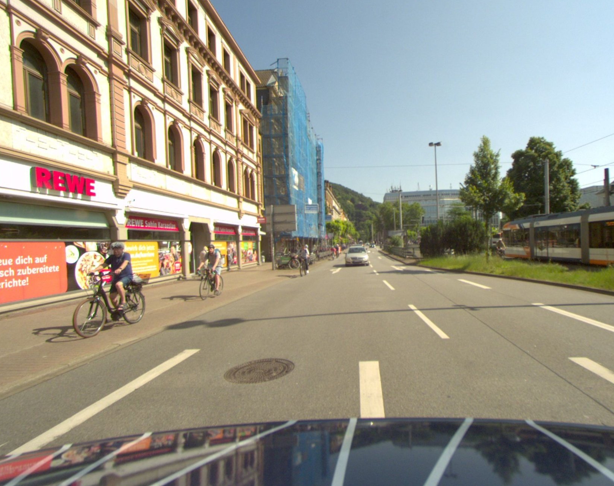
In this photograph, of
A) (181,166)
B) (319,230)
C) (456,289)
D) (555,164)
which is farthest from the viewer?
(319,230)

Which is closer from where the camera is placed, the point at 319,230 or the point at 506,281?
the point at 506,281

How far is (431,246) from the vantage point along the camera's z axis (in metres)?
23.5

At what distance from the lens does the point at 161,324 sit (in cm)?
866

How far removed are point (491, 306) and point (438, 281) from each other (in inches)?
232

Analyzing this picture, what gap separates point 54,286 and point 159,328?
4.87 meters

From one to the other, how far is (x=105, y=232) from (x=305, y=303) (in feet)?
25.6

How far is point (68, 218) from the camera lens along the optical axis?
1163cm

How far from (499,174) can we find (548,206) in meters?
22.2

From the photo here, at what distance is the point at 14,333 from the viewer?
26.7 ft

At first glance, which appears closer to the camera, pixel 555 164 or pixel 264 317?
pixel 264 317

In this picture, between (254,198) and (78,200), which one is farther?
(254,198)

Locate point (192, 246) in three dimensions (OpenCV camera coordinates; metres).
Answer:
(-6.25, 0.20, 20.58)

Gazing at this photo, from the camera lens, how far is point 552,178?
4019cm

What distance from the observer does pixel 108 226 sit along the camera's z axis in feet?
43.1

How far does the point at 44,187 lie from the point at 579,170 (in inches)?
2137

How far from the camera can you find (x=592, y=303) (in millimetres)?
7985

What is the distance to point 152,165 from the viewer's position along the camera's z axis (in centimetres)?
1538

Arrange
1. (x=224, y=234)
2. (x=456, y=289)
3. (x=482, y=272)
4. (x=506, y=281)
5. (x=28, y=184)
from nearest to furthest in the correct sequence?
(x=28, y=184) < (x=456, y=289) < (x=506, y=281) < (x=482, y=272) < (x=224, y=234)

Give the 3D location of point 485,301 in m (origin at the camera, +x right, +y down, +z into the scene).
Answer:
(4.96, 1.62, 8.85)

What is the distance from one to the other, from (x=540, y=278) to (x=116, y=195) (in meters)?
15.9

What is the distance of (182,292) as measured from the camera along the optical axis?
13955 mm

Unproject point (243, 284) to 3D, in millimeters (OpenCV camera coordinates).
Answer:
(-2737, 1930, 16353)
